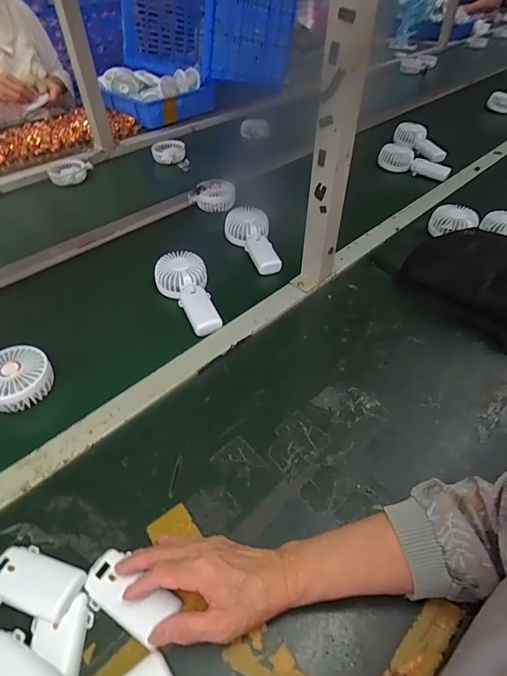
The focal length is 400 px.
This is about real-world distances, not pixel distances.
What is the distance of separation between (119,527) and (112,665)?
11.6cm

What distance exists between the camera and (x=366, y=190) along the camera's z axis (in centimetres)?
104.6

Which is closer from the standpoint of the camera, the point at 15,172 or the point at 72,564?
the point at 72,564

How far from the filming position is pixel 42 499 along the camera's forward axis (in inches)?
17.53

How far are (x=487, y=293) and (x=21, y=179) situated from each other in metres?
1.028

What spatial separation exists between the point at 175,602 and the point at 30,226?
3.141 feet

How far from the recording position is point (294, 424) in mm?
515

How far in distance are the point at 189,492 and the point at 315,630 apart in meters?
0.181

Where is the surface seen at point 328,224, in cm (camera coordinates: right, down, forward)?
(11.4, -17.3, 61.2)

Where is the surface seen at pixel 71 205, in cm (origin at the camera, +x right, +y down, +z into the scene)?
(-45.9, -33.2, 101.3)

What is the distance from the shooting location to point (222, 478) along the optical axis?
0.464 meters

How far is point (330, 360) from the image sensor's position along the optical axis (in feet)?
1.949

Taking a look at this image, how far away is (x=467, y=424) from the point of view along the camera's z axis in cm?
50.7

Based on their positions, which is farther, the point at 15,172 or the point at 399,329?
the point at 15,172

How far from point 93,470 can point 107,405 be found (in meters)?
0.087

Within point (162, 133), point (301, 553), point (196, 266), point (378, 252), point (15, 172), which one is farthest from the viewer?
point (162, 133)

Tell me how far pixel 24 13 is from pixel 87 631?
1.601 m

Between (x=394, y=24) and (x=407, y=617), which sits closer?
(x=407, y=617)

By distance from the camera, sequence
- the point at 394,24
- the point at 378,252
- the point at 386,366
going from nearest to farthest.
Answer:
the point at 386,366 → the point at 378,252 → the point at 394,24

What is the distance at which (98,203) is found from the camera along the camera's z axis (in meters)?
1.058

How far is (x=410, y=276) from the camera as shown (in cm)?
69.1

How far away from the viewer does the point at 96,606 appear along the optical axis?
1.228 feet

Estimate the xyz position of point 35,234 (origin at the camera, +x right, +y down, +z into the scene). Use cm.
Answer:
(-55.3, -26.3, 101.9)
